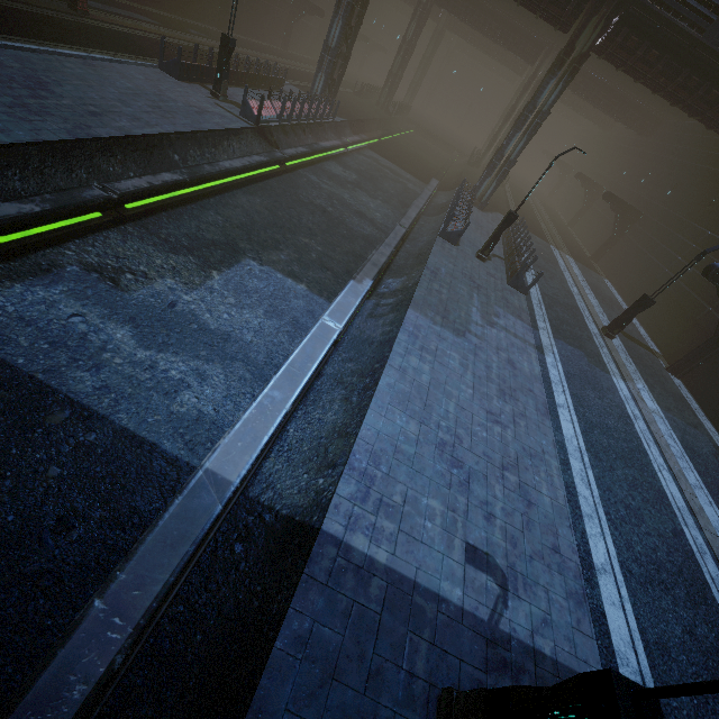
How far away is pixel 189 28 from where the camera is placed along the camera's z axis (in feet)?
84.7

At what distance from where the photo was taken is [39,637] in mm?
4117

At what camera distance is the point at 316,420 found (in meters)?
7.69

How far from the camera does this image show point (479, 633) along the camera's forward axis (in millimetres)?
5207

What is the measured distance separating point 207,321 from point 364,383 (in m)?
4.03

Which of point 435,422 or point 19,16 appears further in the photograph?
point 19,16

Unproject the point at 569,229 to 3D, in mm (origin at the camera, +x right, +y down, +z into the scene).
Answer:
(23804, -14742, 40844)

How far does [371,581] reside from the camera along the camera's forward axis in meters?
5.05

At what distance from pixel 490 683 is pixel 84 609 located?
200 inches

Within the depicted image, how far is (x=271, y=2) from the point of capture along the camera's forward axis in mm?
35344

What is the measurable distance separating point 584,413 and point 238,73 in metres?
24.2

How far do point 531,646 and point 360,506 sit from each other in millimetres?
3271

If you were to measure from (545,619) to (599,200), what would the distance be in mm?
46319

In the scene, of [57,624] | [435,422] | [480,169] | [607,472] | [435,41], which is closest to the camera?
[57,624]

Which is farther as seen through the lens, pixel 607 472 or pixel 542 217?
pixel 542 217

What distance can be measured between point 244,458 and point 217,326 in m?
3.99

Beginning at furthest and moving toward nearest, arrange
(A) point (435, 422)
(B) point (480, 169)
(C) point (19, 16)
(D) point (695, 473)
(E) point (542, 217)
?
1. (B) point (480, 169)
2. (E) point (542, 217)
3. (C) point (19, 16)
4. (D) point (695, 473)
5. (A) point (435, 422)

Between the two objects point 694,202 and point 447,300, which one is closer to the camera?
point 447,300

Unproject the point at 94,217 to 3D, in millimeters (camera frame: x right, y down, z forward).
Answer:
(-6681, -3589, 9078)

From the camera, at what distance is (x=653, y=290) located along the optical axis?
79.7 ft

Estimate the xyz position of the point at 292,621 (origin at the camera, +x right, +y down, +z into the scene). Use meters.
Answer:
(-0.81, 3.16, 4.33)

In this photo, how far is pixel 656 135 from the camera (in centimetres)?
3538

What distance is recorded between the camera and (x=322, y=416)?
25.6 feet
